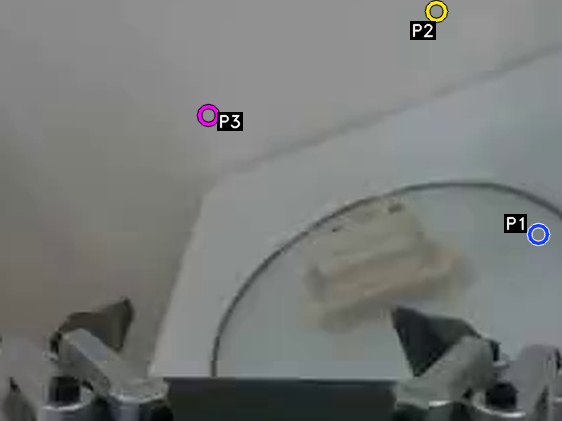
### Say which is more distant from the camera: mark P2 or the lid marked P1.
The more distant is mark P2.

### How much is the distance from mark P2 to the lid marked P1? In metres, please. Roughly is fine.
About 0.29 meters.

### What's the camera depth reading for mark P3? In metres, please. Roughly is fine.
Estimated at 0.77 meters.

